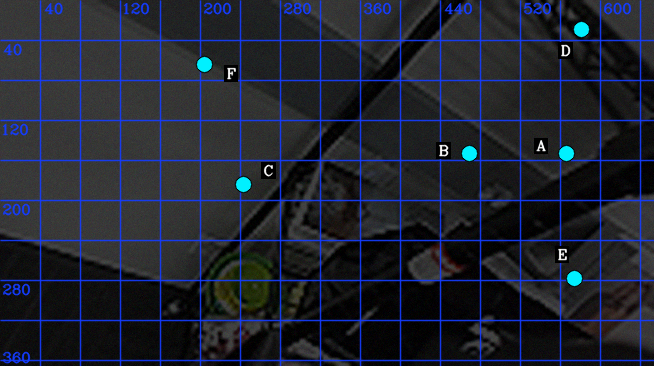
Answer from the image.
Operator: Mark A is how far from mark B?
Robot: 18.6 centimetres.
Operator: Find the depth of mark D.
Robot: 49.3 centimetres.
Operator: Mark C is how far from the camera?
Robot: 74.8 centimetres.
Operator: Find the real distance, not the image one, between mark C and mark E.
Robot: 72.4 centimetres.
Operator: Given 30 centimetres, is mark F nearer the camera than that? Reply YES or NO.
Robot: NO.
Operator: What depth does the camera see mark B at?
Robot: 63.4 centimetres.
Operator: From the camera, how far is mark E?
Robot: 72.5 centimetres.
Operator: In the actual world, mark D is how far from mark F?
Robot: 56.6 centimetres.
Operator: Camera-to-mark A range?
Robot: 64.4 centimetres.
